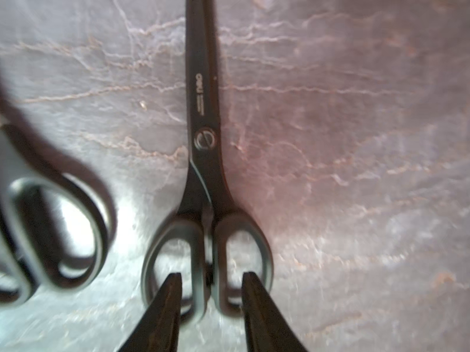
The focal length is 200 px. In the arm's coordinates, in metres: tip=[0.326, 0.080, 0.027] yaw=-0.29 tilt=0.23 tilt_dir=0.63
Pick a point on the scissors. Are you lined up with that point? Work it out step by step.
Scissors: pixel (205, 191)
Where the gripper would land: (208, 271)
Offset right in the picture ≈ -0.001 m
Offset up in the picture ≈ 0.041 m
Picture right, in the arm's axes = (cos(yaw), sin(yaw)) = (cos(-0.29), sin(-0.29)) = (0.958, -0.286)
Picture up, in the arm's axes = (-sin(yaw), cos(yaw)) = (0.286, 0.958)
Move = offset right * picture right + offset up * picture up = -0.001 * (0.958, -0.286) + 0.041 * (0.286, 0.958) = (0.011, 0.040) m
New position = tip + move = (0.326, 0.080) + (0.011, 0.040) = (0.337, 0.120) m
Length of the move = sqrt(0.011^2 + 0.040^2) = 0.041 m
Lined up (within 0.02 m)? 0.041 >= 0.02, so no
